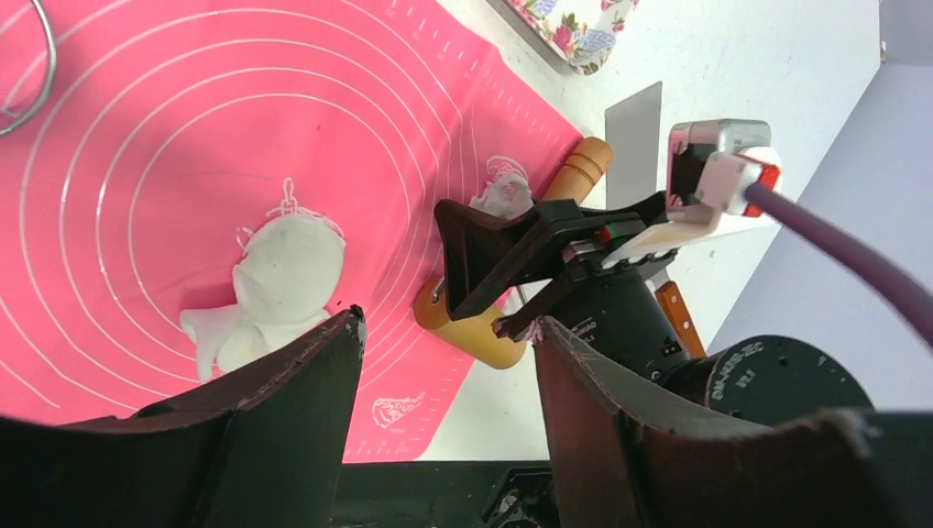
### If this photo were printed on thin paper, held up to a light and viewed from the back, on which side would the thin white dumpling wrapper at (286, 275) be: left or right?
right

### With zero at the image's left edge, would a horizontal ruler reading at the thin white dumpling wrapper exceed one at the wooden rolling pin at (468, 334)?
no

